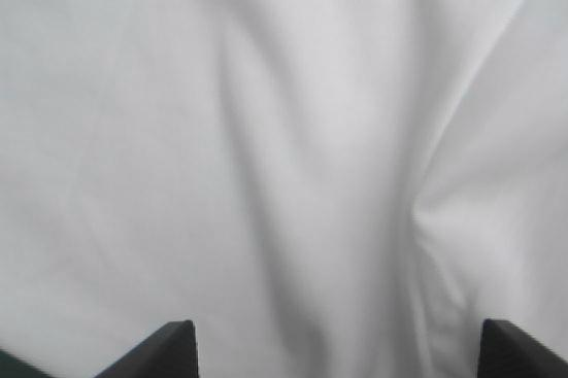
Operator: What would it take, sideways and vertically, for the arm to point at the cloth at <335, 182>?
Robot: I'd say 1 millimeter right and 28 millimeters up.
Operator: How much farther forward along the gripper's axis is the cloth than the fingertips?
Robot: Looks like 53 millimeters.
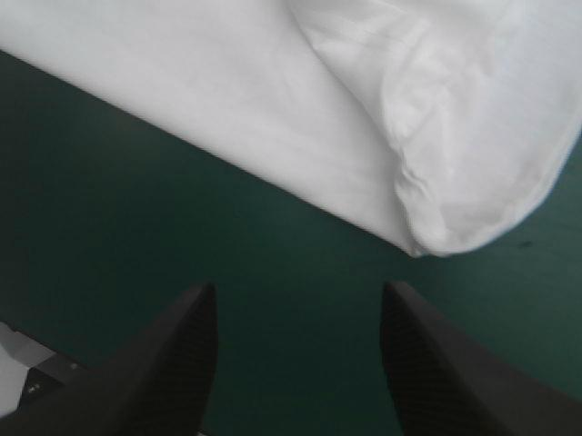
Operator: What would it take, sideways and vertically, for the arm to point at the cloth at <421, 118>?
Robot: I'd say 62 millimeters right and 31 millimeters up.
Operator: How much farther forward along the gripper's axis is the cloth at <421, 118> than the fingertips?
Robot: Looks like 116 millimeters.
